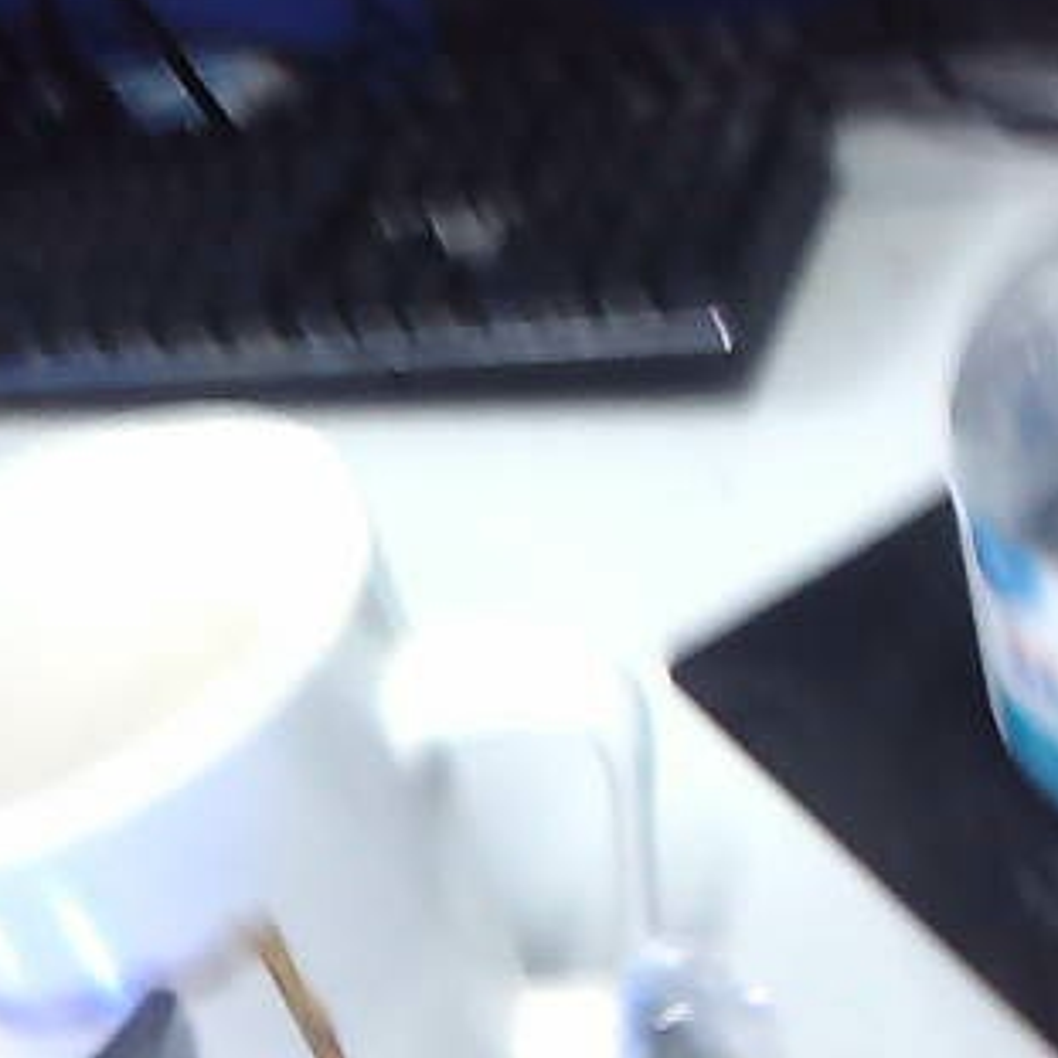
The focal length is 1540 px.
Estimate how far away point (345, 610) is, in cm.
19.8
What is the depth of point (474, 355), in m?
0.43
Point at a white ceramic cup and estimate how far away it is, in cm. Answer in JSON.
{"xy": [117, 716], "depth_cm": 24.3}
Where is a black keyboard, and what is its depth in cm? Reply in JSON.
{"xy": [580, 212], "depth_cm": 44.4}
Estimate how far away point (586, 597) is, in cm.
37.3
